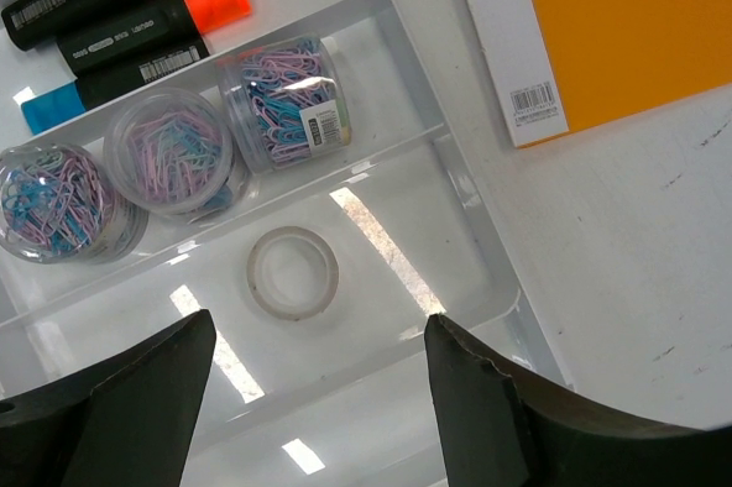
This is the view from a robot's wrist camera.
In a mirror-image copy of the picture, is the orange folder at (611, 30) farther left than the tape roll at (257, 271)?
yes
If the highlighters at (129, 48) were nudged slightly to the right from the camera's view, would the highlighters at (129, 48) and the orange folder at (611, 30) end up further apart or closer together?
closer together
